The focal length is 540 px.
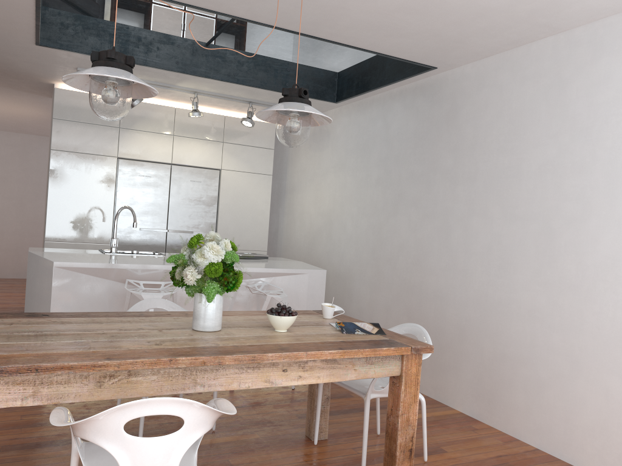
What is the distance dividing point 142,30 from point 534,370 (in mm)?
3976

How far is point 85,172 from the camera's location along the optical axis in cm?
551

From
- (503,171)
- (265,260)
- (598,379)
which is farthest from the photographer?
(265,260)

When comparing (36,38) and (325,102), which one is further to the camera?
(325,102)

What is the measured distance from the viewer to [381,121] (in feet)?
16.1

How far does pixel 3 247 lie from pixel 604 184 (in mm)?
9307

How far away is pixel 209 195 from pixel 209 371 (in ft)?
14.1

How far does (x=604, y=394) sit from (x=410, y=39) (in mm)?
2410

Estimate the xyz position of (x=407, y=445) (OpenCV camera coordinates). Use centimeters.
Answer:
(43, 95, 242)

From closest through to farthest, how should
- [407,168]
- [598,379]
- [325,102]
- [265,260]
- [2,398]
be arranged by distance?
[2,398]
[598,379]
[407,168]
[265,260]
[325,102]

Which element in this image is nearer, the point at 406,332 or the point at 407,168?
the point at 406,332

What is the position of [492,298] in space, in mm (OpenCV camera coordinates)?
(1215, 442, 3609)

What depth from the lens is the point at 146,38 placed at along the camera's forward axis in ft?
15.0

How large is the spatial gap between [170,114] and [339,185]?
2020 mm

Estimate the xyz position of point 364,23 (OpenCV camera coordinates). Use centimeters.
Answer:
(33, -129, 332)

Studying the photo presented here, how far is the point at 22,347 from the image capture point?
1879 mm

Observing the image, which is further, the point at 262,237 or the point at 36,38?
the point at 262,237

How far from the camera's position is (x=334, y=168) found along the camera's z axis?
5.63 metres

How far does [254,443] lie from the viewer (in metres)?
3.00

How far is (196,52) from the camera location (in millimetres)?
4756

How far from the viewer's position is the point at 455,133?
4027 millimetres

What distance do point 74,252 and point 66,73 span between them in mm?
1898

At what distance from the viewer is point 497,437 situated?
3356 mm
